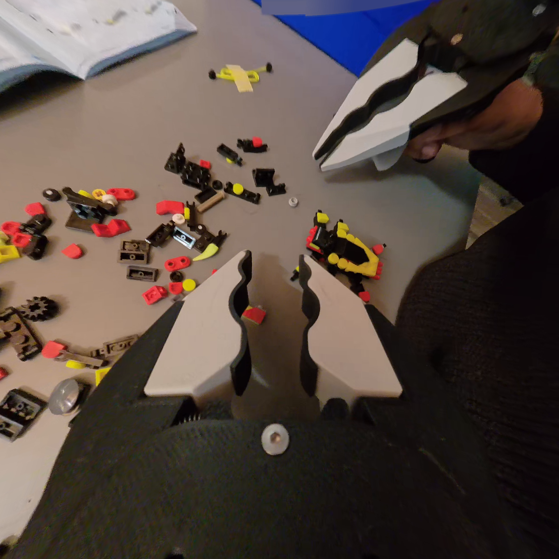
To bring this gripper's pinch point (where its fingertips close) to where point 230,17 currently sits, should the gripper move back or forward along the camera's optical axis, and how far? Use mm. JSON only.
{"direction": "forward", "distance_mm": 110}

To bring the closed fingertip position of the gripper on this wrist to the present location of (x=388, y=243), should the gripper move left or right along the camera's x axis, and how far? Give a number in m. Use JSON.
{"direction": "right", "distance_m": 0.104}

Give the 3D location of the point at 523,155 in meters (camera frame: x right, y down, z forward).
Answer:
(0.238, -0.121, 0.228)

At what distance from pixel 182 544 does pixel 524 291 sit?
0.663ft

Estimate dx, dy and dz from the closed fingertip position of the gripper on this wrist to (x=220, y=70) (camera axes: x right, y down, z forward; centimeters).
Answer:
(-5.8, -19.2, 7.9)

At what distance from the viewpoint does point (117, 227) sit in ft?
0.484

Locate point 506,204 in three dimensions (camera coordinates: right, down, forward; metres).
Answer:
(1.552, -0.514, 1.601)

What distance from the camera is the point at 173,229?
0.525ft

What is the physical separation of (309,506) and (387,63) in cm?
25.3

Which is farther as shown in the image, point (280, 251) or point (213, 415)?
point (280, 251)

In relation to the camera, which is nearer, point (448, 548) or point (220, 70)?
point (448, 548)

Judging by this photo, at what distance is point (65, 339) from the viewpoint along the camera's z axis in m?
0.126

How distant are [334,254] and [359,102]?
0.116 meters

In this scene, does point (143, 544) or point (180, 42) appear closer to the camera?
point (143, 544)

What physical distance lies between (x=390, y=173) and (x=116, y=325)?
0.947 ft

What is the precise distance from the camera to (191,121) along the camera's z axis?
0.200 metres

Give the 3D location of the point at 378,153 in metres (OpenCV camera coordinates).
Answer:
(0.084, -0.106, 0.197)

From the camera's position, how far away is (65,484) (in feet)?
0.153

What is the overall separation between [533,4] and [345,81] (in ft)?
0.599

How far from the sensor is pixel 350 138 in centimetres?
17.7

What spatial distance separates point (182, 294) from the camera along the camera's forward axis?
0.492 feet

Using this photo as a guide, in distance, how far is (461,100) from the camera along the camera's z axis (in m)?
0.154

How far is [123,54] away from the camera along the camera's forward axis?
193mm

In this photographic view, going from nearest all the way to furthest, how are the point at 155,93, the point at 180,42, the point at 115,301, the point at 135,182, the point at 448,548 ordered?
1. the point at 448,548
2. the point at 115,301
3. the point at 135,182
4. the point at 155,93
5. the point at 180,42

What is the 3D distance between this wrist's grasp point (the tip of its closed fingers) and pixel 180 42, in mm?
246

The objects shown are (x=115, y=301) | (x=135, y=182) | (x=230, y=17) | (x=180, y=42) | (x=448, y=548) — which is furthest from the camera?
(x=230, y=17)

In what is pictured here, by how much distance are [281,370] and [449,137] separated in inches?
9.96
